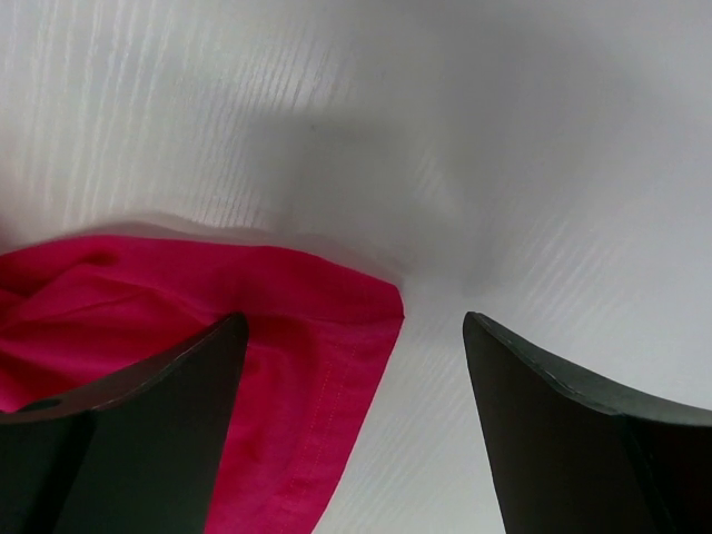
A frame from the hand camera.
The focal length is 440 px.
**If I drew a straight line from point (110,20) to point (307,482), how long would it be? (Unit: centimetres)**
Around 18.8 centimetres, point to point.

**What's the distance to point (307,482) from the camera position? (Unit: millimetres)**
192 millimetres.

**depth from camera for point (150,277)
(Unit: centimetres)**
Depth: 14.4 centimetres.

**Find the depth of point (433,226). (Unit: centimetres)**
Looks like 15.0 centimetres.

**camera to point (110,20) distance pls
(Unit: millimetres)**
Depth: 128 millimetres.

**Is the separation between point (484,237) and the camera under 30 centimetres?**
Yes.

